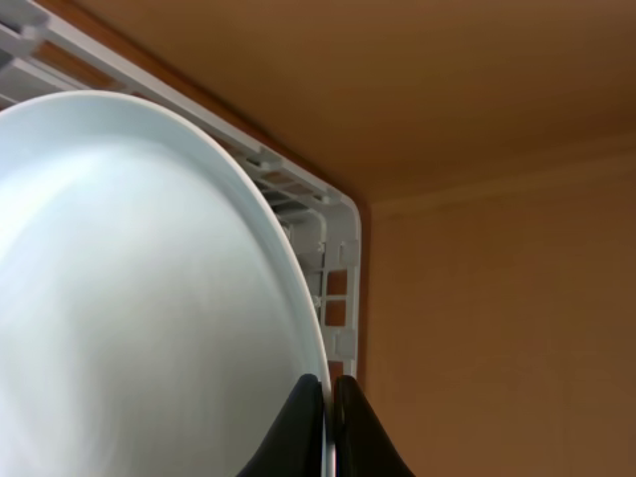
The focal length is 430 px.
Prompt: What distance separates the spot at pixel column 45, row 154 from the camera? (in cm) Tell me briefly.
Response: Depth: 14.0 cm.

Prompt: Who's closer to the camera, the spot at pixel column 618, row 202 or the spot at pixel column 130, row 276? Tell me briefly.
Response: the spot at pixel column 130, row 276

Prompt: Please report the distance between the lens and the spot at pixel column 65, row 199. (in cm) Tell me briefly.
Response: Roughly 14.4 cm from the viewpoint.

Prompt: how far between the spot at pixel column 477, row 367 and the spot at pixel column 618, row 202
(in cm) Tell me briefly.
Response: About 26.7 cm, straight-line.

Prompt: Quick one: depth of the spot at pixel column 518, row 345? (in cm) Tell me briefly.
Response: Close to 53.5 cm.

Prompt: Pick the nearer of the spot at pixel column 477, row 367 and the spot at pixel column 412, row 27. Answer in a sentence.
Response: That's the spot at pixel column 412, row 27.

